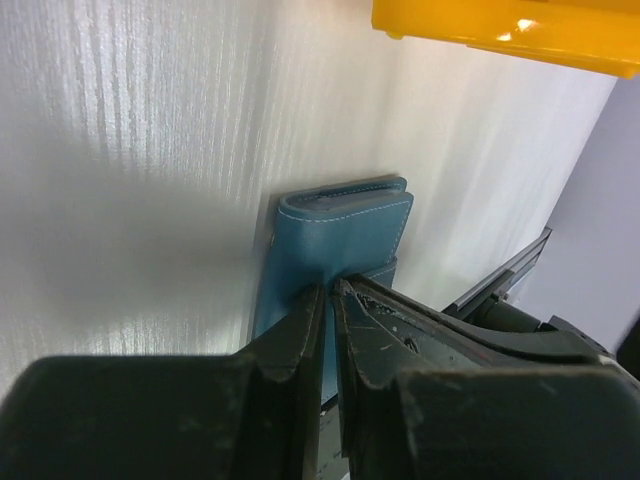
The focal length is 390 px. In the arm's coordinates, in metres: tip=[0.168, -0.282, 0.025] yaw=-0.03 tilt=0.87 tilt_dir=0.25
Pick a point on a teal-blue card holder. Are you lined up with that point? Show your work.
Teal-blue card holder: at (340, 235)
Going straight down, the gripper lands at: (295, 271)
Error right in the image ≈ 0.011 m
Error up in the image ≈ 0.018 m
Image right, in the arm's axes = (cos(yaw), sin(yaw)) = (cos(-0.03), sin(-0.03)) = (1.000, -0.030)
Image up, in the arm's axes = (-sin(yaw), cos(yaw)) = (0.030, 1.000)
Move = error right × image right + error up × image up = 0.011 × (1.000, -0.030) + 0.018 × (0.030, 1.000) = (0.012, 0.018) m
Target = tip + move = (0.168, -0.282) + (0.012, 0.018) = (0.180, -0.264) m
Length of the move = √(0.012² + 0.018²) = 0.022 m
Lined up (within 0.02 m)? 0.022 ≥ 0.02, so no
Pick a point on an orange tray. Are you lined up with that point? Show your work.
Orange tray: at (520, 30)
Going straight down, the gripper lands at: (295, 271)
Error right in the image ≈ 0.025 m
Error up in the image ≈ 0.089 m
Image right, in the arm's axes = (cos(yaw), sin(yaw)) = (cos(-0.03), sin(-0.03)) = (1.000, -0.030)
Image up, in the arm's axes = (-sin(yaw), cos(yaw)) = (0.030, 1.000)
Move = error right × image right + error up × image up = 0.025 × (1.000, -0.030) + 0.089 × (0.030, 1.000) = (0.028, 0.088) m
Target = tip + move = (0.168, -0.282) + (0.028, 0.088) = (0.196, -0.194) m
Length of the move = √(0.028² + 0.088²) = 0.092 m
Lined up (within 0.02 m)? 0.092 ≥ 0.02, so no
